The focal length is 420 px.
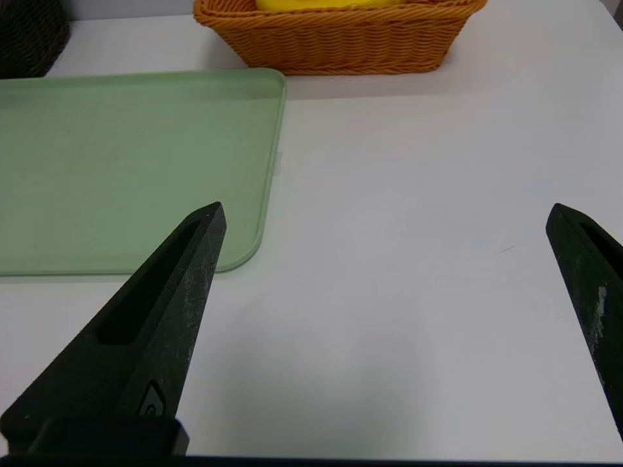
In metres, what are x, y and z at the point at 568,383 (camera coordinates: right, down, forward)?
(0.167, 0.098, 0.258)

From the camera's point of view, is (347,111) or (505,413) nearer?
(505,413)

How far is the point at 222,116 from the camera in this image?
45.7 centimetres

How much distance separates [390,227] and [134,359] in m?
0.293

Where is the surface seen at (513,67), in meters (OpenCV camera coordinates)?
(0.228, -0.188, 0.456)

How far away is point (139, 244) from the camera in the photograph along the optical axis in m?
0.369

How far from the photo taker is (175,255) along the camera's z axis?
9.9cm

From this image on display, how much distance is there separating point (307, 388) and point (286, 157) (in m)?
0.221

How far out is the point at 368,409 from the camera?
0.878 ft

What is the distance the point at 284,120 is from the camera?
44.7cm

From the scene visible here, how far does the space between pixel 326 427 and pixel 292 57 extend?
0.373m

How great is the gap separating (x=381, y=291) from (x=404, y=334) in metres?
0.038

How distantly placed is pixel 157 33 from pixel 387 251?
463 mm

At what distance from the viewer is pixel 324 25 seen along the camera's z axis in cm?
41.0

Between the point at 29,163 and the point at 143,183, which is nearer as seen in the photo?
the point at 143,183

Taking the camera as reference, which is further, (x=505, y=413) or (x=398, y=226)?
(x=398, y=226)

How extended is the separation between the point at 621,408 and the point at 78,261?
15.14 inches

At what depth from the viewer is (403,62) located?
0.455m

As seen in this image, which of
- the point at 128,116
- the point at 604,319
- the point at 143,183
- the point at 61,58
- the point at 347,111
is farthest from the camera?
the point at 61,58

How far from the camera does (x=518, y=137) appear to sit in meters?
0.391

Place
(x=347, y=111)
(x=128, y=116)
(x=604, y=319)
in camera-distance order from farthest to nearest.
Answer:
(x=128, y=116)
(x=347, y=111)
(x=604, y=319)

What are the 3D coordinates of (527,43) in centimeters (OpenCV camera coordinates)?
(25.9, -22.9, 48.1)

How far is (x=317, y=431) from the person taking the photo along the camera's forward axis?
265 millimetres
